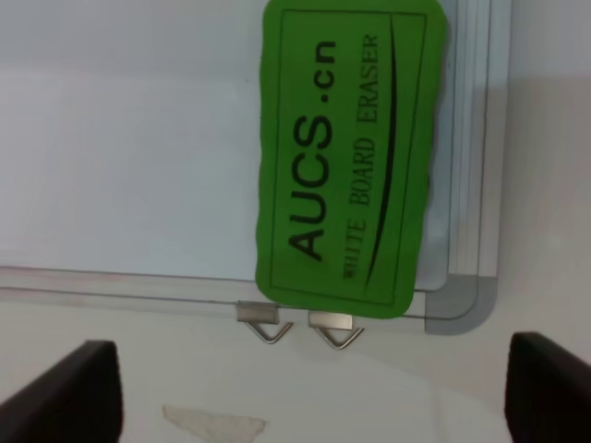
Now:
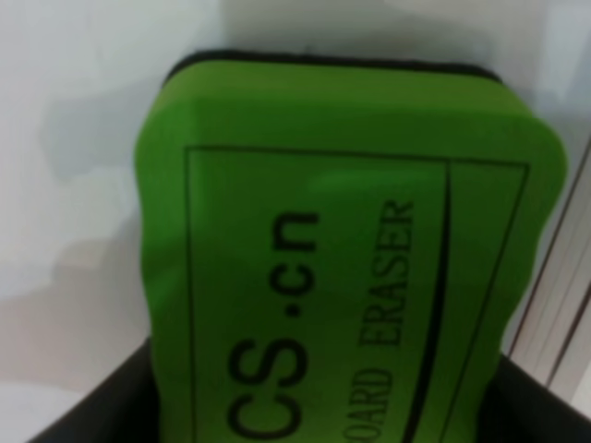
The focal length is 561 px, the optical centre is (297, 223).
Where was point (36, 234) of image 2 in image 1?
out of view
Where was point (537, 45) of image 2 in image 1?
out of view
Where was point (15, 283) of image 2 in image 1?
out of view
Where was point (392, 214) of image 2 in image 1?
moved
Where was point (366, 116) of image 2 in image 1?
out of view
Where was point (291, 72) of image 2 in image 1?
out of view
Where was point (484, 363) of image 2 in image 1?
on the gripper
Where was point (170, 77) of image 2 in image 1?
out of view
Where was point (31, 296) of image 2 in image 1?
out of view
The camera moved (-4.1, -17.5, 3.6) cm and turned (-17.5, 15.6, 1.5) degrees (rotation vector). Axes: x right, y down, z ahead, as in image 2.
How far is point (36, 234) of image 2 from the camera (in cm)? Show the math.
In image 1: out of view, so can't triangulate
Depth by eye ~ 11.1 cm
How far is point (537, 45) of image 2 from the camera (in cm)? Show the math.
In image 1: out of view, so can't triangulate
Depth by eye ~ 9.3 cm
